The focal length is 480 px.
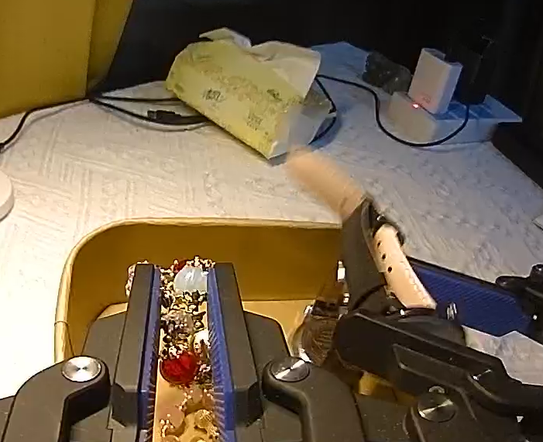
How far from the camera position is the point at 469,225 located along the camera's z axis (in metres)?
0.379

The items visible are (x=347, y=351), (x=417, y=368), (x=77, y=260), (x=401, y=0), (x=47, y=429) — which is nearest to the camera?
(x=47, y=429)

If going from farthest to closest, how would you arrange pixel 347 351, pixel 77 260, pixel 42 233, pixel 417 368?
pixel 42 233 → pixel 77 260 → pixel 347 351 → pixel 417 368

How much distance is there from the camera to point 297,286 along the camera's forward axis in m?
0.260

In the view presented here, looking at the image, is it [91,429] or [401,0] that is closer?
[91,429]

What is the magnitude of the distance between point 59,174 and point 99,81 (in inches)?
5.57

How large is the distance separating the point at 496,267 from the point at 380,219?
0.204 m

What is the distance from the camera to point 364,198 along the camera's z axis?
0.195 meters

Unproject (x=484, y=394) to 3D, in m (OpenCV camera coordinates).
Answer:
(0.058, 0.047, 0.112)

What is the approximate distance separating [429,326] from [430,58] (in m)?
0.392

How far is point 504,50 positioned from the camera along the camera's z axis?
0.912 metres

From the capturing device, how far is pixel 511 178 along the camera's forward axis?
465 mm

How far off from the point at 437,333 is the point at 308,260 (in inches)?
4.57

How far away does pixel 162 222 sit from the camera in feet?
0.703

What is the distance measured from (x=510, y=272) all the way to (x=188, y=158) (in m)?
0.270

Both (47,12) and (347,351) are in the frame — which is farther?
(47,12)

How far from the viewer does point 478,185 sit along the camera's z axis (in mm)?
437

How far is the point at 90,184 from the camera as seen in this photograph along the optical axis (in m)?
0.311

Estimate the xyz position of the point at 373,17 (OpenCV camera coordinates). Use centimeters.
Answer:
(19.8, -36.0, 80.3)

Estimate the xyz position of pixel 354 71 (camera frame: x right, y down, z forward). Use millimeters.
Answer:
(113, -191, 601)

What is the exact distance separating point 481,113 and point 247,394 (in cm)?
52.7

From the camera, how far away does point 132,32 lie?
420mm

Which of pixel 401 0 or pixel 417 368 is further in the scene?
pixel 401 0
